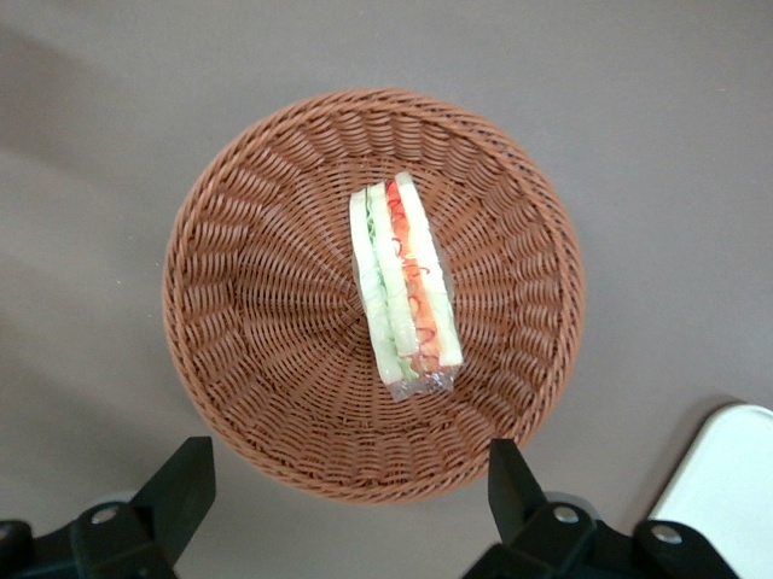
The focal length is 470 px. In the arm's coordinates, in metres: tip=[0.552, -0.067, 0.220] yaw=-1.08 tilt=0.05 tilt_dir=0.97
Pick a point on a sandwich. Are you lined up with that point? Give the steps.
Sandwich: at (405, 284)
Spot straight below the gripper: (379, 328)
Error right in the image ≈ 0.020 m
Error up in the image ≈ 0.046 m
Image right, in the arm's axes = (cos(yaw), sin(yaw)) = (cos(-1.08), sin(-1.08)) = (0.471, -0.882)
Image up, in the arm's axes = (-sin(yaw), cos(yaw)) = (0.882, 0.471)
Move = error right * image right + error up * image up = 0.020 * (0.471, -0.882) + 0.046 * (0.882, 0.471) = (0.050, 0.004) m
Target = tip + move = (0.552, -0.067) + (0.050, 0.004) = (0.602, -0.063) m
Length of the move = sqrt(0.050^2 + 0.004^2) = 0.050 m
Lined up (within 0.02 m)? 0.050 >= 0.02, so no
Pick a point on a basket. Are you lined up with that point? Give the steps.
Basket: at (266, 362)
Spot straight below the gripper: (379, 328)
Error right in the image ≈ -0.091 m
Error up in the image ≈ -0.026 m
Image right, in the arm's axes = (cos(yaw), sin(yaw)) = (cos(-1.08), sin(-1.08)) = (0.471, -0.882)
Image up, in the arm's axes = (-sin(yaw), cos(yaw)) = (0.882, 0.471)
Move = error right * image right + error up * image up = -0.091 * (0.471, -0.882) + (-0.026) * (0.882, 0.471) = (-0.066, 0.068) m
Target = tip + move = (0.552, -0.067) + (-0.066, 0.068) = (0.486, 0.001) m
Length of the move = sqrt((-0.066)^2 + 0.068^2) = 0.095 m
Lined up (within 0.02 m)? 0.095 >= 0.02, so no
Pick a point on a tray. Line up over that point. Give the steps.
Tray: at (731, 495)
Spot straight below the gripper: (379, 328)
Error right in the image ≈ 0.295 m
Error up in the image ≈ -0.146 m
Image right, in the arm's axes = (cos(yaw), sin(yaw)) = (cos(-1.08), sin(-1.08)) = (0.471, -0.882)
Image up, in the arm's axes = (-sin(yaw), cos(yaw)) = (0.882, 0.471)
Move = error right * image right + error up * image up = 0.295 * (0.471, -0.882) + (-0.146) * (0.882, 0.471) = (0.010, -0.329) m
Target = tip + move = (0.552, -0.067) + (0.010, -0.329) = (0.562, -0.396) m
Length of the move = sqrt(0.010^2 + (-0.329)^2) = 0.329 m
Lined up already (within 0.02 m)? 0.329 >= 0.02, so no
